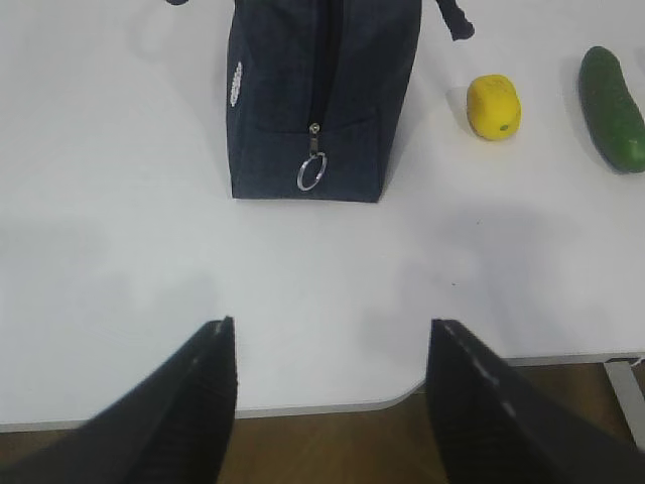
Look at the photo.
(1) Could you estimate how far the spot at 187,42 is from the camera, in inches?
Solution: 21.4 in from the camera.
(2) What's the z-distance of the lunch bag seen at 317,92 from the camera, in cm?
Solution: Approximately 32.3 cm.
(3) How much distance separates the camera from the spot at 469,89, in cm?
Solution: The spot at 469,89 sits about 49.8 cm away.
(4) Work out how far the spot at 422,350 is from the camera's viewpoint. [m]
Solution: Around 0.362 m.
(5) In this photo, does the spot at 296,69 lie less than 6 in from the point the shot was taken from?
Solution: no
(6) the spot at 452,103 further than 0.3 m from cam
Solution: yes
